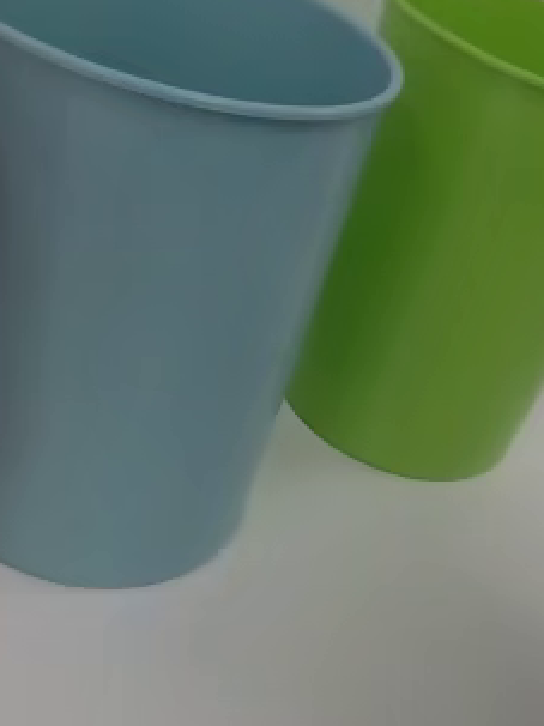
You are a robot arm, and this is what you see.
What's the distance from my viewpoint to the point at column 75, row 3 in m?

roughly 0.415 m

Less than 0.2 m between the lens and the point at column 185, row 652? Answer yes or no.

no

Find the depth of the point at column 262, row 68. In m, please.

roughly 0.427 m

Please tell me the depth of the point at column 430, row 300 as seen from the camera. In m, please.

roughly 0.470 m

Which is closer: the point at column 180, row 698, the point at column 408, row 571?

the point at column 180, row 698

what is distance of the point at column 288, row 224 to the camera
In m, please.

roughly 0.330 m

